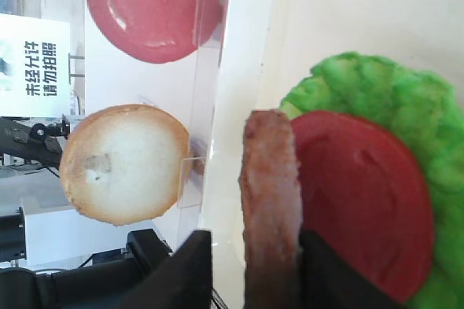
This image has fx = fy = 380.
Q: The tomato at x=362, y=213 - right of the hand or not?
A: Yes
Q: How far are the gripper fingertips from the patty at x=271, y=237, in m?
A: About 0.013 m
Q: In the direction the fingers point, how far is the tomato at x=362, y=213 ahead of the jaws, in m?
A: About 0.023 m
